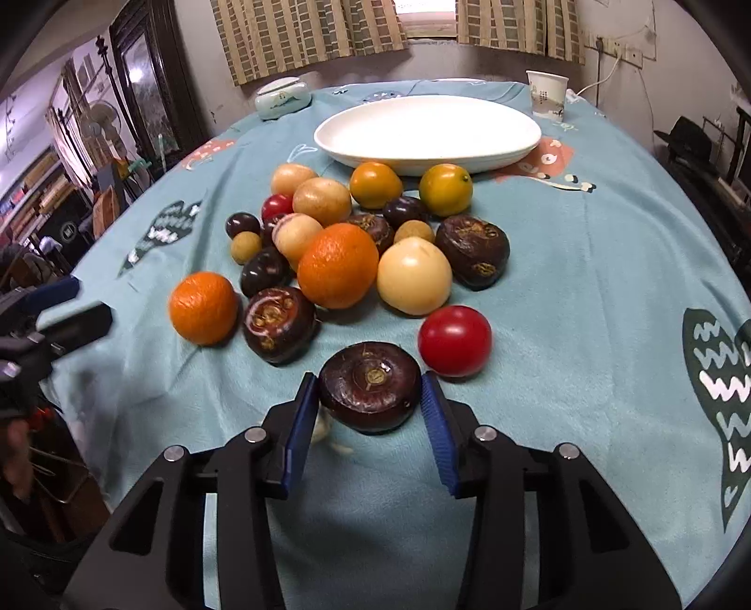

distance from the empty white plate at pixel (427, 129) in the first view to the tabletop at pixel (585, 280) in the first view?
about 27.6 centimetres
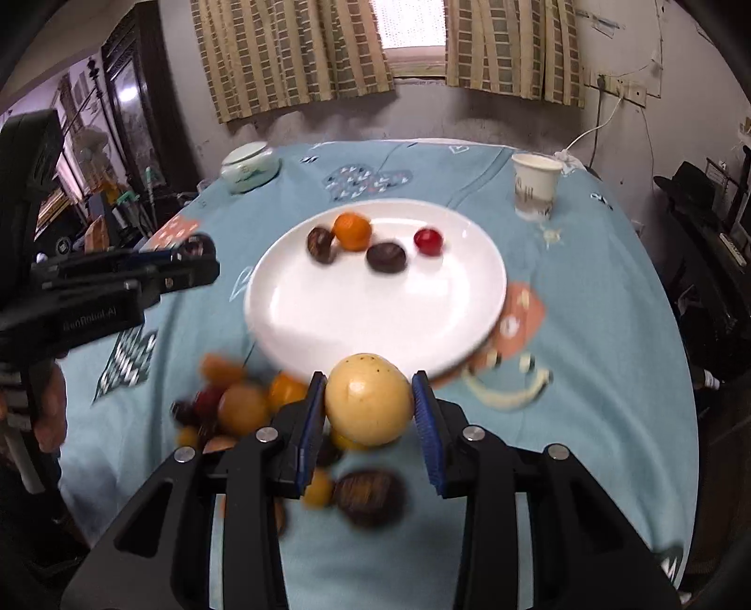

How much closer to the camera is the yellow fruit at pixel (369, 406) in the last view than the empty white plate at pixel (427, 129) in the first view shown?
21.2 centimetres
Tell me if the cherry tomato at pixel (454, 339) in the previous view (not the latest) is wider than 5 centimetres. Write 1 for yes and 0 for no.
0
